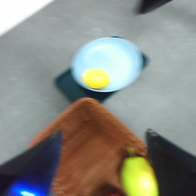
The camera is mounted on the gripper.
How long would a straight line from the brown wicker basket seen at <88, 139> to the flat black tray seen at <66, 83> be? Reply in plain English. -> The brown wicker basket seen at <88, 139> and the flat black tray seen at <66, 83> sit about 19.5 centimetres from each other.
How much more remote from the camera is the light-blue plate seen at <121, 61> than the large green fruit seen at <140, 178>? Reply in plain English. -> Relative to the camera, the light-blue plate seen at <121, 61> is deeper than the large green fruit seen at <140, 178> by 24.0 centimetres.
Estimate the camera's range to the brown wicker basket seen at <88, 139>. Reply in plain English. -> The camera is separated from the brown wicker basket seen at <88, 139> by 46.9 centimetres.
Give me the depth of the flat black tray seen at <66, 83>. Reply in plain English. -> The flat black tray seen at <66, 83> appears at a camera distance of 57.2 centimetres.
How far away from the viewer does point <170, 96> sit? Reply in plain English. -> Looking through the camera, point <170, 96> is about 49.9 centimetres away.
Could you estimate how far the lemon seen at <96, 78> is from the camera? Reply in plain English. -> Measured from the camera, the lemon seen at <96, 78> is 49.7 centimetres away.
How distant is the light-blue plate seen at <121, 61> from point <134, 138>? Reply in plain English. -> The straight-line distance between point <134, 138> and the light-blue plate seen at <121, 61> is 27.4 centimetres.
